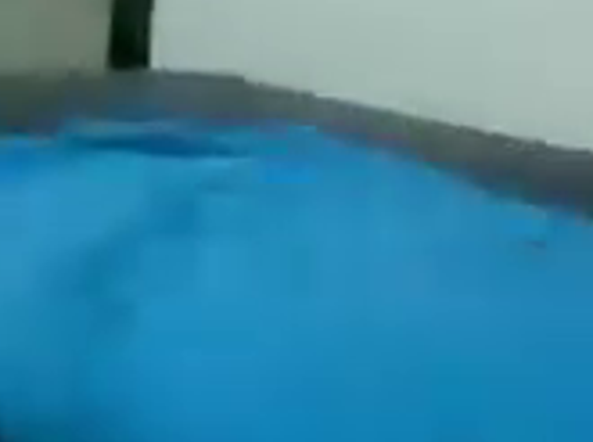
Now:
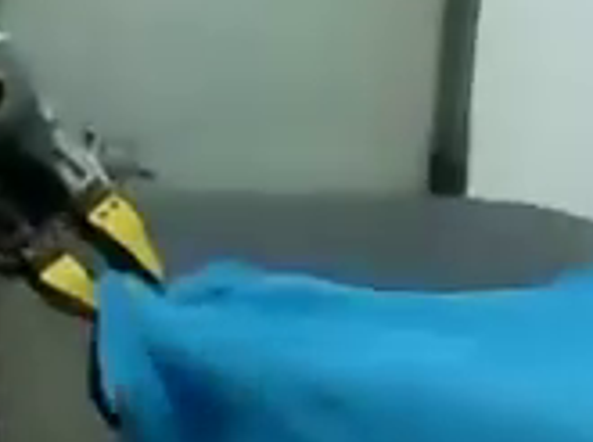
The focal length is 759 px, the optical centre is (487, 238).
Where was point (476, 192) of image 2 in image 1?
[161, 62]
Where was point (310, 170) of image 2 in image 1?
out of view
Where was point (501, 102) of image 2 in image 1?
out of view
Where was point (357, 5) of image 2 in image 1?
out of view
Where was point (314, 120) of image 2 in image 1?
out of view
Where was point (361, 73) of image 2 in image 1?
out of view
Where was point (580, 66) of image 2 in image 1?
out of view
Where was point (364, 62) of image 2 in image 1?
out of view
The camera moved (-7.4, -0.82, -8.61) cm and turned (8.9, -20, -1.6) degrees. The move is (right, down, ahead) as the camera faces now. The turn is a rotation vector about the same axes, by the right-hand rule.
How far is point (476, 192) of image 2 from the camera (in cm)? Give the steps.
Match in image 1: (161, 62)
Lens distortion: too large to triangulate
Depth ≈ 131.0 cm
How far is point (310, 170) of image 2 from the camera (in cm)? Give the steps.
Match in image 1: out of view, so can't triangulate
Depth ≈ 122.7 cm
